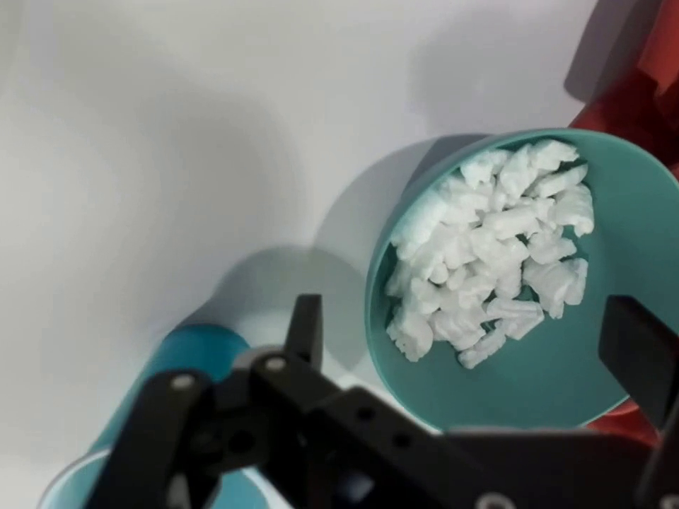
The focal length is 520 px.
sensor-to-point 419,174 distance	28.3 centimetres
the bowl at 564,375/point 639,200 closer to camera	Point 639,200
range to point 101,61	24.9 centimetres
